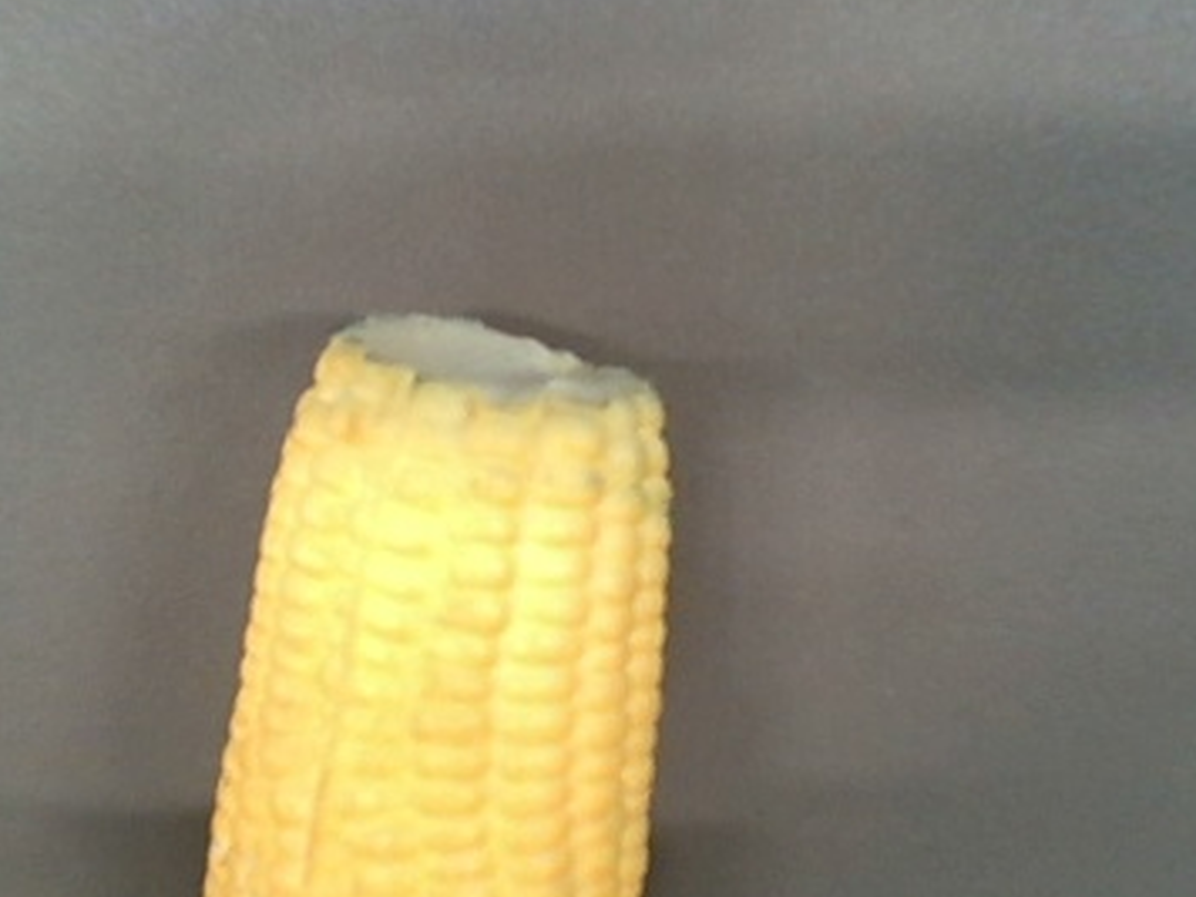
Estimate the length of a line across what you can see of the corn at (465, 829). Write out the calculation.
Actual size ≈ 4.6 cm
Edge pixels: (217, 798), (647, 852)
Size in the image = √((647 - 217)² + (852 - 798)²) = 433 px
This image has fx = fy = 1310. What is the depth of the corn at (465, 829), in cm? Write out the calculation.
Distance = focal length × actual size / size in the image = 1310 × 4.6 / 433 = 13.9 cm
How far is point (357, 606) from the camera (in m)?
0.125
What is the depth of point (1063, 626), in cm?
15.9
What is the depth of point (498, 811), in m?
0.128
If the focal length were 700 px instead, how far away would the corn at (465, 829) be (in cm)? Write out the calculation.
Distance = focal length × actual size / size in the image = 700 × 4.6 / 433 = 7.4 cm
